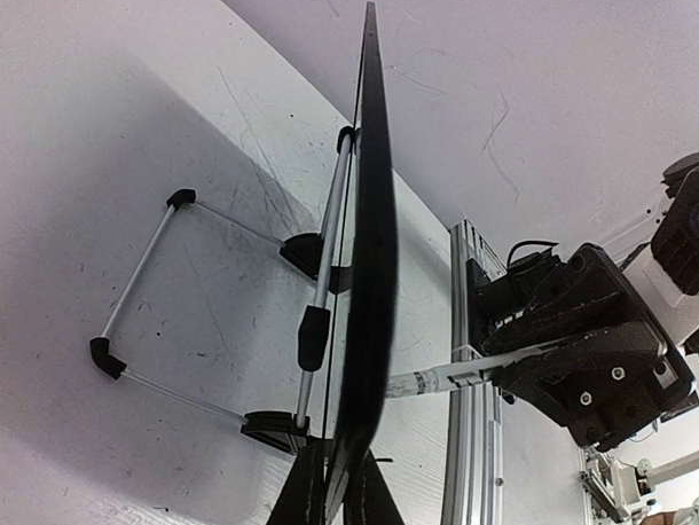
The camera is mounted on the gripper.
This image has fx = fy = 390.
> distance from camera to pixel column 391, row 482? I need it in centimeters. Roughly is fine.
30 centimeters
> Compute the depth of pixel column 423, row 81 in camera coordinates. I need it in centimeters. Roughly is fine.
57 centimeters
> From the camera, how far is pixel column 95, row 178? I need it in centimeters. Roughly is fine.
23 centimeters
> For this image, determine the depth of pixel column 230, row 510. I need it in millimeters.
192 millimeters
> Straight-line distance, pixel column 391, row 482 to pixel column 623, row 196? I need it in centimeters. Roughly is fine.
66 centimeters
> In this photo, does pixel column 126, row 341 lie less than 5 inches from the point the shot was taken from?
no
